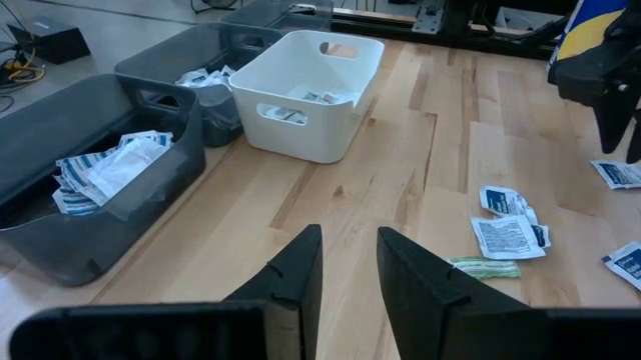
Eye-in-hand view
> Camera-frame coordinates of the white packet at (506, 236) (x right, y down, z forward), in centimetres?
(16.6, 4.9, 29.2)
